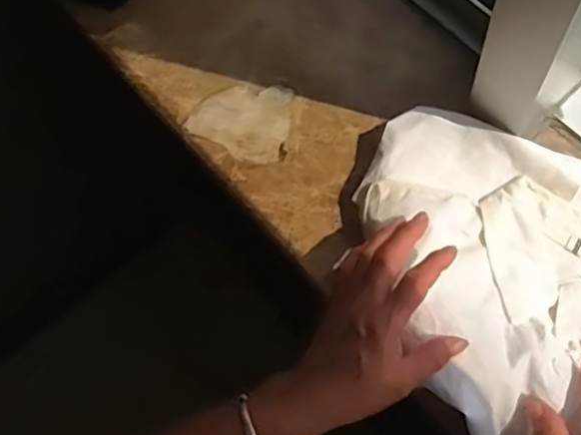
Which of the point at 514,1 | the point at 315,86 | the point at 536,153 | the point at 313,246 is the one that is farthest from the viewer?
the point at 315,86

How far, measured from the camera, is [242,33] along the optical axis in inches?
25.89

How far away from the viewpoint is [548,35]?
0.38m

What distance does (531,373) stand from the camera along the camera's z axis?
17.37 inches

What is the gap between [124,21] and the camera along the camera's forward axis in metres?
0.68

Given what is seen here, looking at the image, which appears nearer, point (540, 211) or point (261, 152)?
point (540, 211)

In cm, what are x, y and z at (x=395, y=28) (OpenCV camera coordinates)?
(11.9, -21.2, 62.8)

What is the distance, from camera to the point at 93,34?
681 mm

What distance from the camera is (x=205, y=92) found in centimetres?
63.5

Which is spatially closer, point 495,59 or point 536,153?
point 495,59

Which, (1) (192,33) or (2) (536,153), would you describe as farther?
(1) (192,33)

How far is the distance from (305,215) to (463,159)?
6.34 inches

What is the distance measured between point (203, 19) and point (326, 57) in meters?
0.15

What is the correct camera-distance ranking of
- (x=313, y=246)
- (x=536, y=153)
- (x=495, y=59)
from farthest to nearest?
1. (x=313, y=246)
2. (x=536, y=153)
3. (x=495, y=59)

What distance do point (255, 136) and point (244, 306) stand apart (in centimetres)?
81.6

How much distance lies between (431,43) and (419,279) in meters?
0.31

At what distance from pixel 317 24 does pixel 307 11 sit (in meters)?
0.02

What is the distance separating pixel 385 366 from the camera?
41.4 cm

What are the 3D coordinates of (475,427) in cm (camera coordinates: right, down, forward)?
(13.8, 15.2, 42.9)

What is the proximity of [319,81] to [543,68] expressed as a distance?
0.910 feet

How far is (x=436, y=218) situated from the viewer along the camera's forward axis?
0.50 m

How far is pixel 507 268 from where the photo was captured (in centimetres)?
49.6

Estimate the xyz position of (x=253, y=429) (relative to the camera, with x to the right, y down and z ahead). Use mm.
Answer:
(-21, 138, 410)
